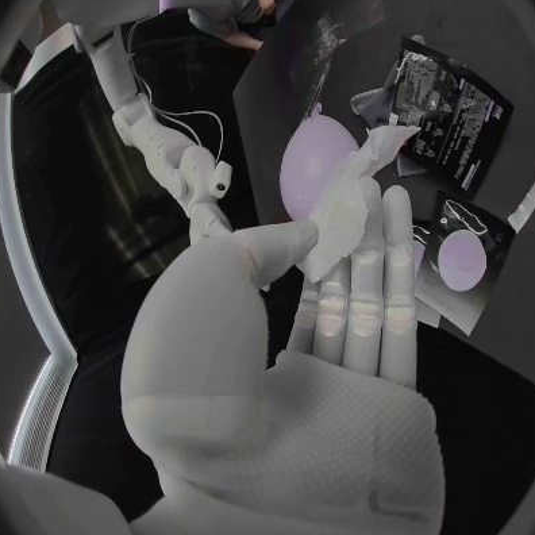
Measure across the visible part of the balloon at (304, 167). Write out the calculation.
Actual size ≈ 14.2 cm
Edges: (282, 197), (338, 123)
Size in pixels = √((338 − 282)² + (197 − 123)²) = 93 px
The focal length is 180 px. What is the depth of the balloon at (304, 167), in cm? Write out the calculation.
Depth = focal length × actual size / size in pixels = 180 × 14.2 / 93 = 27.5 cm
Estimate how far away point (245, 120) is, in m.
0.63
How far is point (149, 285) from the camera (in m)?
1.07
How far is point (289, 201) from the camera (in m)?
0.30
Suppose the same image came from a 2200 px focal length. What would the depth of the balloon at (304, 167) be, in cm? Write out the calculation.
Depth = focal length × actual size / size in pixels = 2200 × 14.2 / 93 = 335.9 cm
